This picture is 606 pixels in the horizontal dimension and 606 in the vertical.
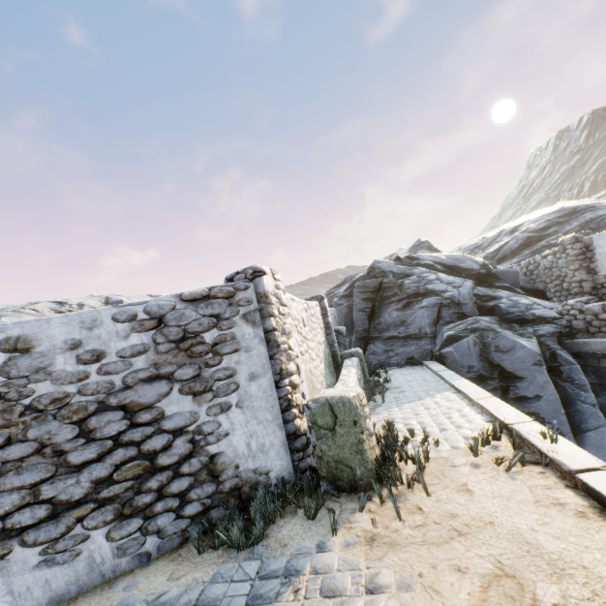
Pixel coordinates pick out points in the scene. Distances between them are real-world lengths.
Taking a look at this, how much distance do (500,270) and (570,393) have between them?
540 cm

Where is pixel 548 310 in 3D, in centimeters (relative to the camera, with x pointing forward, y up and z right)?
(1047, -26, 834)

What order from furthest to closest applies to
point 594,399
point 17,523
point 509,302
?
point 509,302 → point 594,399 → point 17,523

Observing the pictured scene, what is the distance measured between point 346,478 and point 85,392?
3.27 meters

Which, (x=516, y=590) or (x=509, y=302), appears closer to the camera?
(x=516, y=590)

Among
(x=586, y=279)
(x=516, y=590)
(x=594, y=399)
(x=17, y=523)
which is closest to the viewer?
(x=516, y=590)

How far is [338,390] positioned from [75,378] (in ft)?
10.5

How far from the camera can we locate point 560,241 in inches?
408

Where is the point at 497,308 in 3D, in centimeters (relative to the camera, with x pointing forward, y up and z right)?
(1098, -21, 691)

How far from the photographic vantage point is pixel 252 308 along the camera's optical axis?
443 cm

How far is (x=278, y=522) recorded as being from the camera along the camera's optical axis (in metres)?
3.61

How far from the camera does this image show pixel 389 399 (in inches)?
303

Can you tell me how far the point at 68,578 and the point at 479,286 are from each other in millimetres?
13951

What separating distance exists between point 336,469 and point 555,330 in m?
9.66

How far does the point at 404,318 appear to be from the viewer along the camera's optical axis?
12.4 m

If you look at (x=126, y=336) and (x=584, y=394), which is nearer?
(x=126, y=336)

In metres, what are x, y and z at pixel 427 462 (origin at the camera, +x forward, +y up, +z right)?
(4.18, -2.17, 1.69)

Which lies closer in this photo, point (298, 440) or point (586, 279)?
point (298, 440)

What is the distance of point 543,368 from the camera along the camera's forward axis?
29.1 ft

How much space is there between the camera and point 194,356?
13.2ft

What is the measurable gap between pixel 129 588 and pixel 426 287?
1169 centimetres

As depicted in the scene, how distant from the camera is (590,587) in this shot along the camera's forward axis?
2.05 meters

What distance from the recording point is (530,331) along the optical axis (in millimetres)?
10040
